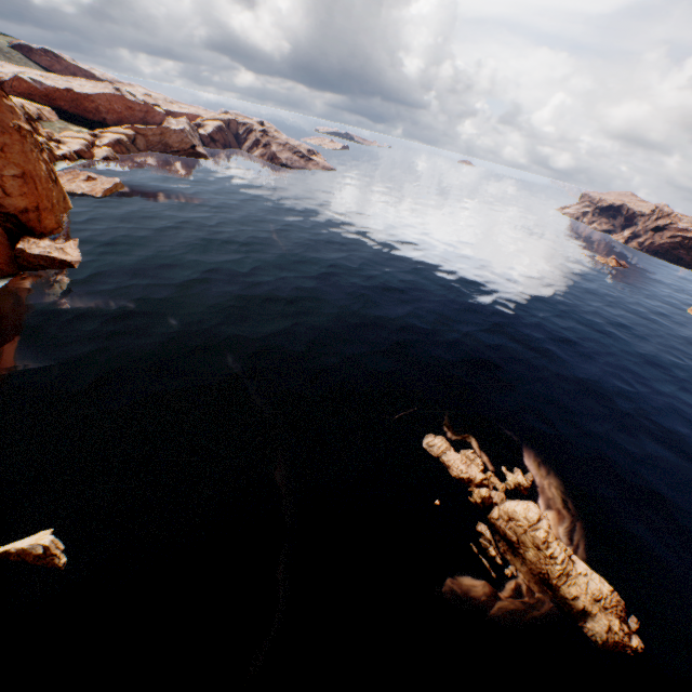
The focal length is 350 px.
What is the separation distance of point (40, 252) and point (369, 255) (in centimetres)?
4928

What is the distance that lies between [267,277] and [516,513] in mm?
42148

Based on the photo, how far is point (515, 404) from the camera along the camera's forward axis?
3841 cm

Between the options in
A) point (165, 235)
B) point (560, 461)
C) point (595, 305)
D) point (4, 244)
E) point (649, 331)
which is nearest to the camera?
point (560, 461)

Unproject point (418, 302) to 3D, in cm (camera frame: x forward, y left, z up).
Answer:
(5519, -1164, 698)

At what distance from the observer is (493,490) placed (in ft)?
91.1

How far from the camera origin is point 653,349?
58.6 m

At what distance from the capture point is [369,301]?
5194 cm

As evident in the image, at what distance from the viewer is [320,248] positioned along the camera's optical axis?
66.0 m

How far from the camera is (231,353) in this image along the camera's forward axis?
118ft

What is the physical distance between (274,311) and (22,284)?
89.4 feet

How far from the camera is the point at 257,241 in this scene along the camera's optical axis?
62.2m

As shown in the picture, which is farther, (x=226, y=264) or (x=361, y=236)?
(x=361, y=236)

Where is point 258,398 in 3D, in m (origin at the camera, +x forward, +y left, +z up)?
(31.53, 7.93, -4.78)

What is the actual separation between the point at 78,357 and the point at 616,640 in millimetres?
44924

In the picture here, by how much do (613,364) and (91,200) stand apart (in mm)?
90679

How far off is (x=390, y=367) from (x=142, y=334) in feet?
87.1

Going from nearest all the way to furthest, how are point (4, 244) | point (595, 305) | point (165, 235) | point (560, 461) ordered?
point (560, 461) → point (4, 244) → point (165, 235) → point (595, 305)

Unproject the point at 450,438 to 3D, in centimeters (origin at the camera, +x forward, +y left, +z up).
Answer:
(3228, -973, -863)

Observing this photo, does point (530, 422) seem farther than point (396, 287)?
No

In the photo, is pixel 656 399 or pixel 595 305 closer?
pixel 656 399

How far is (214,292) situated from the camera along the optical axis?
45.0m

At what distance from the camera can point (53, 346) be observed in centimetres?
3162
